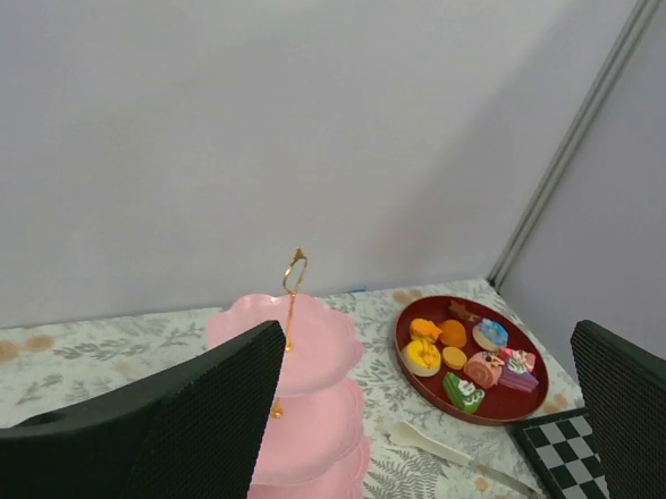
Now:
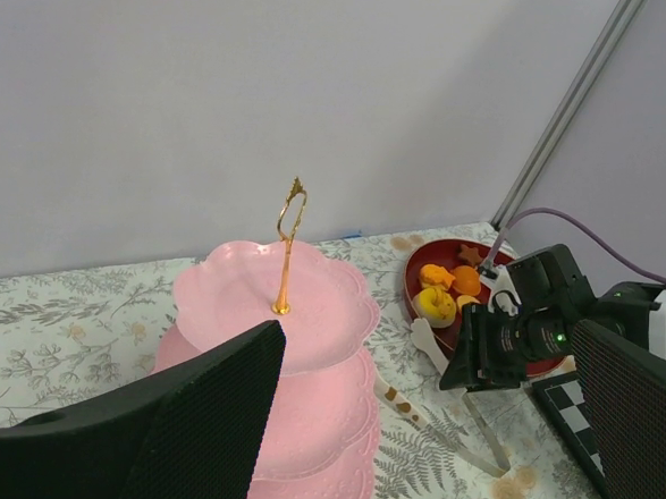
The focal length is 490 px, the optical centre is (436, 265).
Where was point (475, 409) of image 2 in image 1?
[459, 445]
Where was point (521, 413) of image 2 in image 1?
[501, 450]
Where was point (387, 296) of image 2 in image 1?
[385, 343]
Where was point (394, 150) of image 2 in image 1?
[393, 217]
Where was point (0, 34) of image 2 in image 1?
[93, 141]
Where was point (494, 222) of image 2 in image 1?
[489, 278]
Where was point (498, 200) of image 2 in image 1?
[493, 258]
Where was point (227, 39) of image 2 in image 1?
[256, 135]
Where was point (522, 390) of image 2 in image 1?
[503, 429]
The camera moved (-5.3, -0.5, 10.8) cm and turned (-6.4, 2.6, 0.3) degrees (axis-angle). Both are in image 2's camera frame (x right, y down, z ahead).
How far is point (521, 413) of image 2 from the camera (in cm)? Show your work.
In image 1: (501, 450)
Lens distortion: small
Without the rotation = (501, 450) rotated by (6.4, -2.6, -0.3) degrees = (477, 389)
Disparity in x = 477 - 521 = -44 px
Pixels from centre = 477 - 436 = 41 px
Depth = (focal length * move right - pixels from centre * move ahead) / disparity = (490 * (-5.3) - 41 * 10.8) / (-44) = (-2597 - 442.8) / (-44) = -3039.8 / (-44) = 69.1 cm
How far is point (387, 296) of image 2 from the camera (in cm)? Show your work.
In image 1: (385, 343)
Lens distortion: small
Without the rotation = (385, 343) rotated by (6.4, -2.6, -0.3) degrees = (363, 288)
Disparity in x = 363 - 387 = -24 px
Pixels from centre = 363 - 436 = -73 px
Depth = (focal length * move right - pixels from centre * move ahead) / disparity = (490 * (-5.3) - (-73) * 10.8) / (-24) = (-2597 - (-788.4)) / (-24) = -1808.6 / (-24) = 75.4 cm
